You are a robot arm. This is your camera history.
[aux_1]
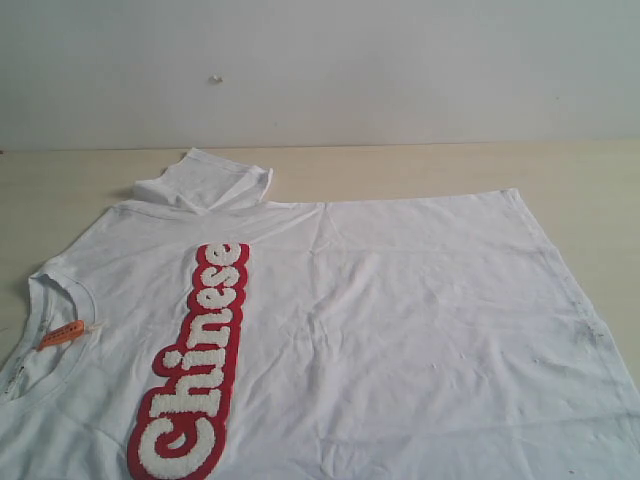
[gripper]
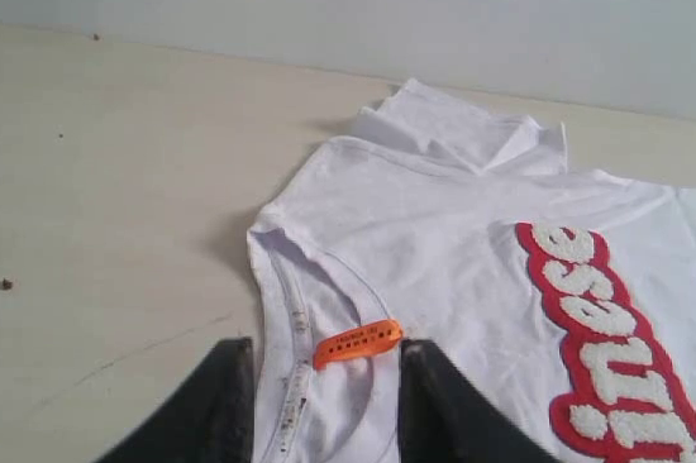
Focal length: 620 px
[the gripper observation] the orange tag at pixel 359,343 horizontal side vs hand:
right
